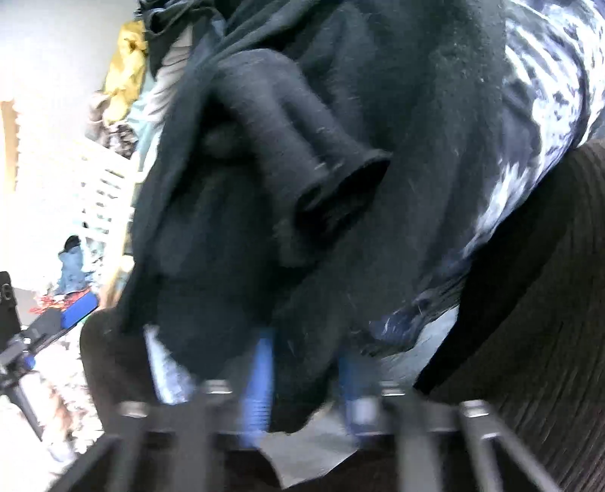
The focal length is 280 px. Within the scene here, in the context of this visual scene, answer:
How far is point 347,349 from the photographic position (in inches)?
3.36

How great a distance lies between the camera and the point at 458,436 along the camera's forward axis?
0.149 ft

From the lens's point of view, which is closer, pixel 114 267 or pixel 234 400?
pixel 234 400

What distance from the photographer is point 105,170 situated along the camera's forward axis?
578 mm

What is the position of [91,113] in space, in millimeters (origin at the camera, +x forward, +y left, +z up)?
(914, 1002, 692)

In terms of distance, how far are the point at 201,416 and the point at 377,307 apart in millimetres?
56

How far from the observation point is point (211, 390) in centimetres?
6.3

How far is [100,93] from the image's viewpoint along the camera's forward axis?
86.1cm

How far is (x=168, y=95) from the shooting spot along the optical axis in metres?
0.46

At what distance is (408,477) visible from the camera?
35 millimetres

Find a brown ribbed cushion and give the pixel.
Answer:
[529,322]

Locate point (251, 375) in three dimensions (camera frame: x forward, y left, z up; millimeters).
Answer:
(73, 15, -32)

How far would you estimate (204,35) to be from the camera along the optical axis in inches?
11.44

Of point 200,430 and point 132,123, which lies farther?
point 132,123

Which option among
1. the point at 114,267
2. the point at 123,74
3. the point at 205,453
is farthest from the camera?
the point at 123,74
